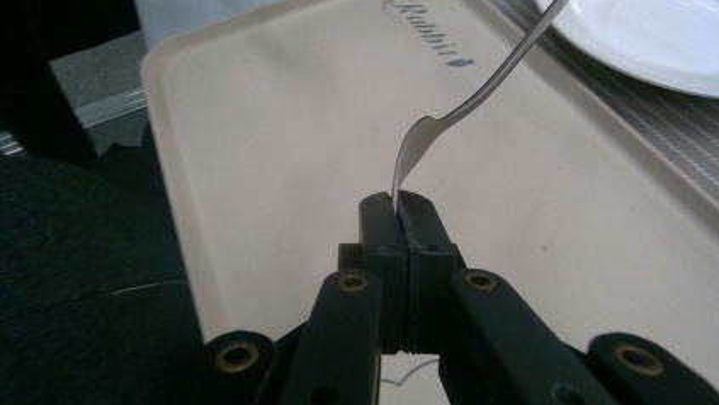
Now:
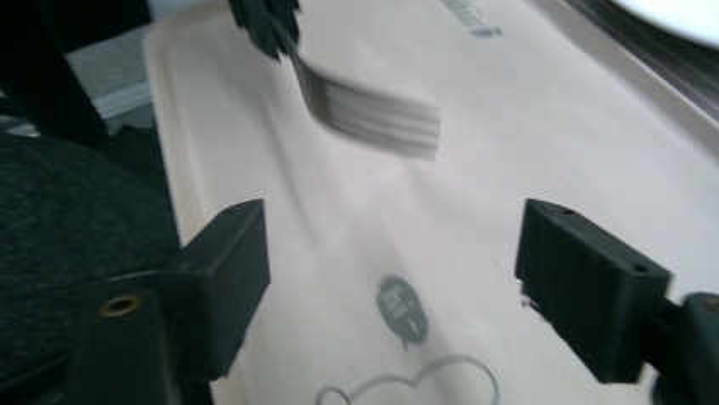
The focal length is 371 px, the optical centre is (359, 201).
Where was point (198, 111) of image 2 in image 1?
[192, 132]
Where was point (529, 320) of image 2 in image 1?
hidden
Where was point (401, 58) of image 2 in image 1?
[383, 85]
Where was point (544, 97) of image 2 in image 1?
[510, 123]
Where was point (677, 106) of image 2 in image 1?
[622, 133]
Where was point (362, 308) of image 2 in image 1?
hidden
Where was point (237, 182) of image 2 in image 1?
[231, 201]
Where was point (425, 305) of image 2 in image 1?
hidden
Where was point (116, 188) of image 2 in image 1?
[112, 205]
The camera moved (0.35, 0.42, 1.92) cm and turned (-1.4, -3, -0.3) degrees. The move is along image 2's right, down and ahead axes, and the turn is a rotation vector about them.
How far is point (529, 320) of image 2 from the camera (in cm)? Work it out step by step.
In image 1: hidden, so can't triangulate
Depth ≈ 15.9 cm
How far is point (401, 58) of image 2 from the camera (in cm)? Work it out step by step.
In image 1: (383, 85)
Lens distortion: small
Without the rotation = (383, 85) rotated by (1.4, 3, 0.3) degrees = (404, 75)
Shift in y = 75 - 58 = 17 px
Pixels from centre = 75 - 201 = -126 px
Depth = (focal length × move down - pixels from centre × move ahead) / shift = (371 × 0.42 - (-126) × 1.92) / 17 = (155.82 - (-241.92)) / 17 = 397.74 / 17 = 23.4 cm
